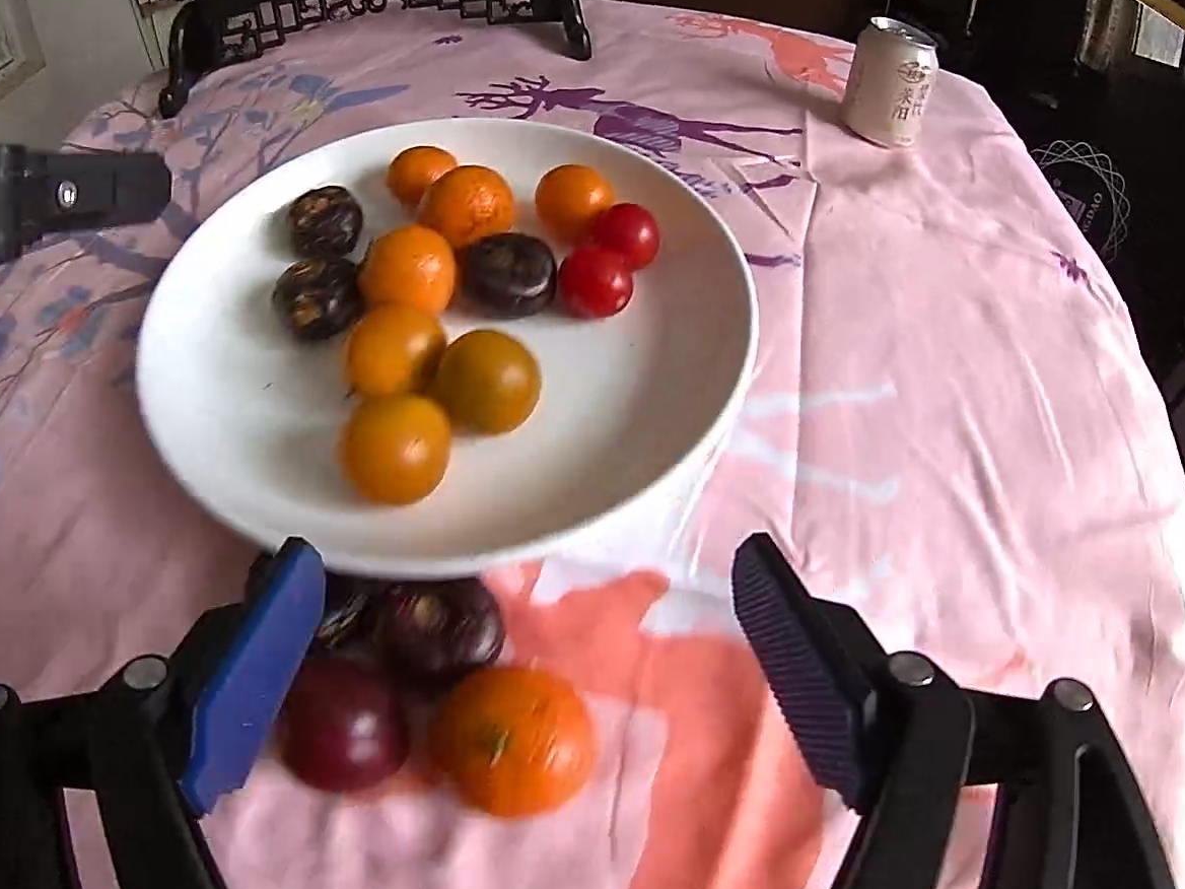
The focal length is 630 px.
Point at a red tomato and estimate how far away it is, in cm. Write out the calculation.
Position in the image: (594, 277)
Endpoints: (558, 281), (632, 281)
Span in pixels = 632 - 558 = 74 px
Actual span ≈ 3.0 cm
Depth = focal length × actual span / span in pixels = 630 × 3.0 / 74 = 25.5 cm
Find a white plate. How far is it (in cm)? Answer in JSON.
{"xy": [245, 410], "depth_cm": 23.2}
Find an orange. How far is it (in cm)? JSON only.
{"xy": [470, 204], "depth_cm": 25.9}
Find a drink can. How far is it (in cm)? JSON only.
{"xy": [893, 67], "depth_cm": 34.4}
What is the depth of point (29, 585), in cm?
18.4
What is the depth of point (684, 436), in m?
0.20
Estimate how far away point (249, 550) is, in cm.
20.1
